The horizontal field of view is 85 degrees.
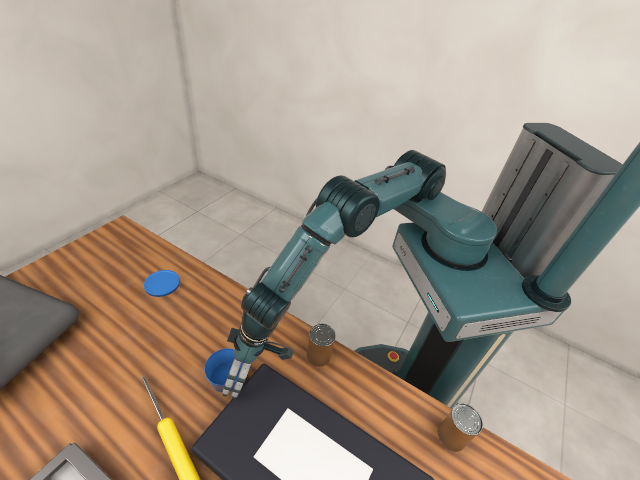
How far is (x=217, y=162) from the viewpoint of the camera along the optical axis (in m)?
2.704

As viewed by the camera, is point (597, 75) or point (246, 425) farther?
point (597, 75)

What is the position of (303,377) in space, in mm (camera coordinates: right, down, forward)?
(-39, 323, 824)

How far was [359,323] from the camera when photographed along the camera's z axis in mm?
1894

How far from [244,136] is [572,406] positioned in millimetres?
2395

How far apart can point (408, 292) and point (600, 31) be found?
4.704 feet

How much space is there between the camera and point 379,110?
1.801 m

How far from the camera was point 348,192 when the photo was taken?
23.54 inches

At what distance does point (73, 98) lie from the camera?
1873 millimetres

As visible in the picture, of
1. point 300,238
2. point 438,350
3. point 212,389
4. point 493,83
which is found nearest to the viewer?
point 300,238

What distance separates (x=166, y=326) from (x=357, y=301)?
50.31 inches

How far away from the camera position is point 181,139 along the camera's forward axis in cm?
260.1

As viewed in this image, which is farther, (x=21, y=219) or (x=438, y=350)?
(x=21, y=219)

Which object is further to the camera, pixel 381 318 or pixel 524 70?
pixel 381 318

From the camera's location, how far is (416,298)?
6.790ft

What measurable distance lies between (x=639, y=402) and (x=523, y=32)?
180.3 centimetres

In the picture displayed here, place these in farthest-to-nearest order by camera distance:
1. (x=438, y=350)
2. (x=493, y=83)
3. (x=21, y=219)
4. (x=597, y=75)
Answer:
(x=21, y=219) → (x=493, y=83) → (x=597, y=75) → (x=438, y=350)

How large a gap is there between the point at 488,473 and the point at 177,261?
0.942 meters

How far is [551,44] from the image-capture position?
1313mm

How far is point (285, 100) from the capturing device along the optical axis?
2.074m

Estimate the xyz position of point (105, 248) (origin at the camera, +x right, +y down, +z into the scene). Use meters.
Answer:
(-0.656, 0.026, 1.072)

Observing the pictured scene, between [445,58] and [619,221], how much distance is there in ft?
4.056

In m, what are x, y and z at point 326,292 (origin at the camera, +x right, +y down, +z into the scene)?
(0.038, 0.305, 2.036)
